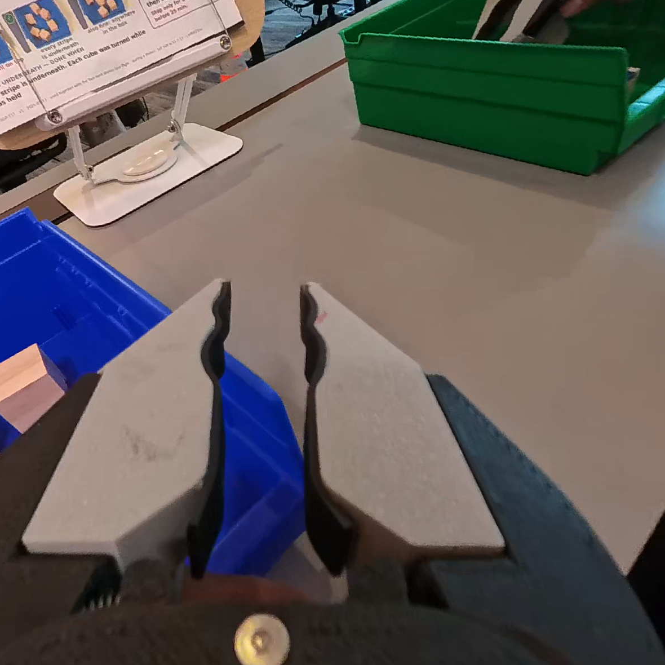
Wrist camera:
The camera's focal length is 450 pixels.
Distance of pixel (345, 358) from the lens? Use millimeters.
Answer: Roughly 101 mm
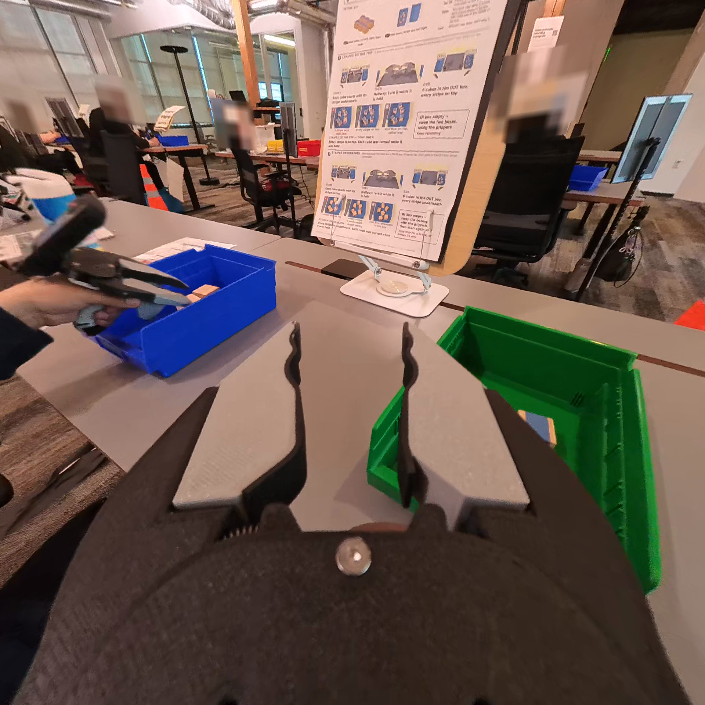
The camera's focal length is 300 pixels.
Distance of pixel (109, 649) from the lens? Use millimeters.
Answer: Roughly 40 mm
